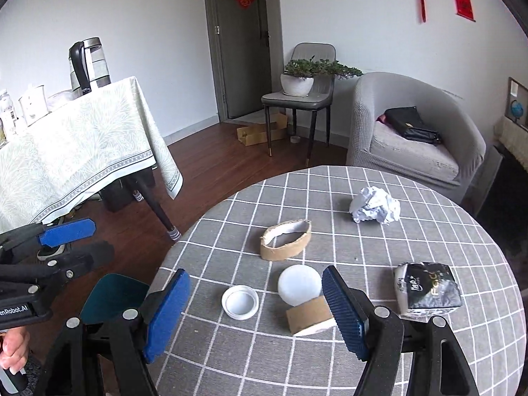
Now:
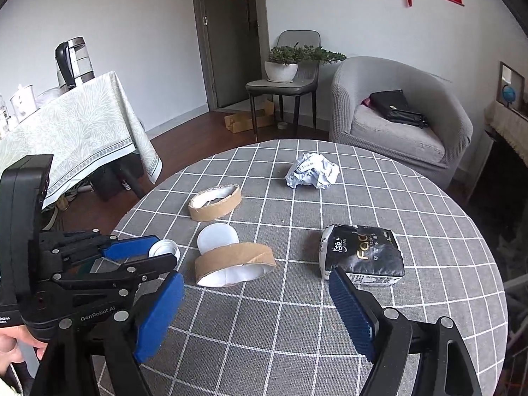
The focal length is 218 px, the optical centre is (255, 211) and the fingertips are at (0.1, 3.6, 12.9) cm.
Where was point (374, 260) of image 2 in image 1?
[442, 295]
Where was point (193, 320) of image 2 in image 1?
[288, 372]
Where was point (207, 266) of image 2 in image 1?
[306, 318]
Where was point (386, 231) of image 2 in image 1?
[444, 266]
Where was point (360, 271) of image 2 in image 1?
[432, 306]
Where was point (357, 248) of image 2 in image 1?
[431, 285]
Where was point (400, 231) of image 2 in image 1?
[449, 263]
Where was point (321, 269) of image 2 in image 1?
[401, 307]
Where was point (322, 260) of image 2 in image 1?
[403, 299]
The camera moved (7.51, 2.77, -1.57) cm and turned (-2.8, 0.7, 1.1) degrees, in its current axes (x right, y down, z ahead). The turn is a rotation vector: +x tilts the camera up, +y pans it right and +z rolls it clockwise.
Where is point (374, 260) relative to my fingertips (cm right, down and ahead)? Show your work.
In image 1: (442, 295)
Lens distortion: too large to triangulate
Estimated depth ~ 15.2 cm
Right of the camera ~ 9.5 cm
Down from the camera ~ 3.9 cm
Offset = (right, down, depth) - fingertips = (9.5, 3.9, 15.2) - (0.1, 3.6, 12.9) = (9.4, 0.3, 2.3) cm
If I closed now, would that point be between the fingertips? no
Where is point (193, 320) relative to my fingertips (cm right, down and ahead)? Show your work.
In image 1: (288, 372)
Lens distortion: too large to triangulate
Estimated depth ~ 15.2 cm
Right of the camera ~ -5.0 cm
Down from the camera ~ 8.7 cm
Offset = (right, down, depth) - fingertips = (-5.0, 8.7, 15.2) - (0.1, 3.6, 12.9) = (-5.1, 5.1, 2.3) cm
If I closed now, would that point be between the fingertips? no
